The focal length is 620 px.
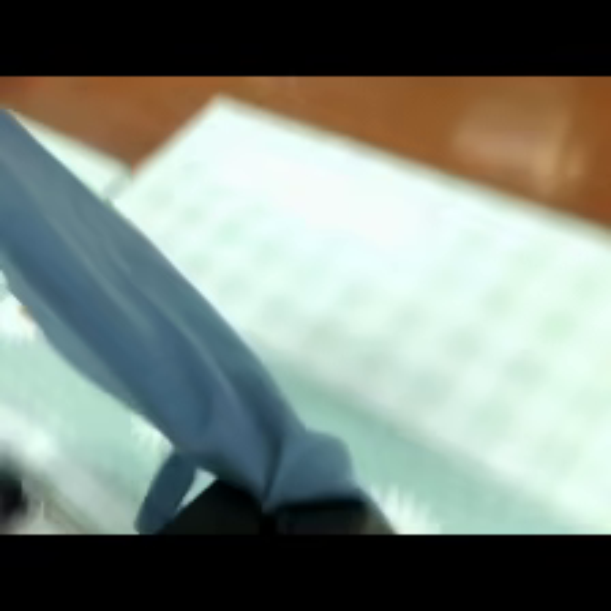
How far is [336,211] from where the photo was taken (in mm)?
817

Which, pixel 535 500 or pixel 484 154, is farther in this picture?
pixel 484 154

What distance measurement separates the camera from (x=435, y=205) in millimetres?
791

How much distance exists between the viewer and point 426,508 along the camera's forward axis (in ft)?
2.002

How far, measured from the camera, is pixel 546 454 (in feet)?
2.007

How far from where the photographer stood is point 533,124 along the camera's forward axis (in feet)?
2.705

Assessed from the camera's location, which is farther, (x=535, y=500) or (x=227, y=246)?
(x=227, y=246)

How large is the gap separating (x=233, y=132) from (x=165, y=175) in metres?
0.124

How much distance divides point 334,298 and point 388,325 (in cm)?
7.5

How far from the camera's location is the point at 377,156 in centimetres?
85.4

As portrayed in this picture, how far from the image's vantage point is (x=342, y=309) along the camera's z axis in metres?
0.738

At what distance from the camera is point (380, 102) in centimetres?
90.7

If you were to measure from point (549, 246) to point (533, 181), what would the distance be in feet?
0.339

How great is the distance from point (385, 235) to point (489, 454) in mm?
300

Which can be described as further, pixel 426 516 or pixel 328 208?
pixel 328 208

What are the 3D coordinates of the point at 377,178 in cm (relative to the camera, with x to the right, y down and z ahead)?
(14.9, -21.5, 83.3)

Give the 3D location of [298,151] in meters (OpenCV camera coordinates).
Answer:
(0.047, -0.268, 0.889)

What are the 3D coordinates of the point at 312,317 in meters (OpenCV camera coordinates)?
(0.055, -0.026, 0.741)

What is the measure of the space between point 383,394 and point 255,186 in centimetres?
36.4

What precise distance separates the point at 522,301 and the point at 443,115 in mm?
319

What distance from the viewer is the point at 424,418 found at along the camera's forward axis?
65.3 cm
